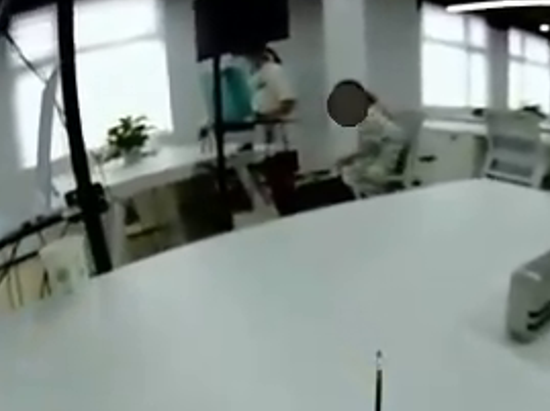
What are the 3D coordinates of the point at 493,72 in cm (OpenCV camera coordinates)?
(289.5, -209.2, 544.3)

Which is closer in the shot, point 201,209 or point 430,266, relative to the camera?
point 430,266

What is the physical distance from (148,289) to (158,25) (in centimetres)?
418.0

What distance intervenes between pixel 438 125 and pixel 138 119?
7.656ft

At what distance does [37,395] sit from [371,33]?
404.0 centimetres

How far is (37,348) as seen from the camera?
44.2 cm

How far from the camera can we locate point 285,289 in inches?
19.38

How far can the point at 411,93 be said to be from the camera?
13.665 feet

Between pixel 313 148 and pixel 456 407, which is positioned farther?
pixel 313 148

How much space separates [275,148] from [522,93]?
16.601ft

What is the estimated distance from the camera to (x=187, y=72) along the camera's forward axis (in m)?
4.299

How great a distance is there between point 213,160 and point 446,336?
1.867 meters

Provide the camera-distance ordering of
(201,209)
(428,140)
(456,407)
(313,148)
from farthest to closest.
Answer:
1. (313,148)
2. (428,140)
3. (201,209)
4. (456,407)

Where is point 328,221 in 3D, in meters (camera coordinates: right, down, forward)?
(0.091, 0.029, 0.746)

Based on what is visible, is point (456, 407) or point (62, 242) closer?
point (456, 407)

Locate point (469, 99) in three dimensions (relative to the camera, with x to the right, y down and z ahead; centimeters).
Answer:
(245.8, -156.8, 531.9)

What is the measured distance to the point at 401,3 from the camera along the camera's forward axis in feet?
12.790

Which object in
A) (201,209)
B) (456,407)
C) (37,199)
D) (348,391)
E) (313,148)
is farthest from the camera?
(313,148)

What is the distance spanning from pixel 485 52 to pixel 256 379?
6.238 meters

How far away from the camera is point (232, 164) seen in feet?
7.043

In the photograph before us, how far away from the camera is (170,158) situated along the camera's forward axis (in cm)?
262.4

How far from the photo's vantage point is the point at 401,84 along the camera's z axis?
4085mm

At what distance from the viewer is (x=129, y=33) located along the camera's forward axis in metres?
3.959
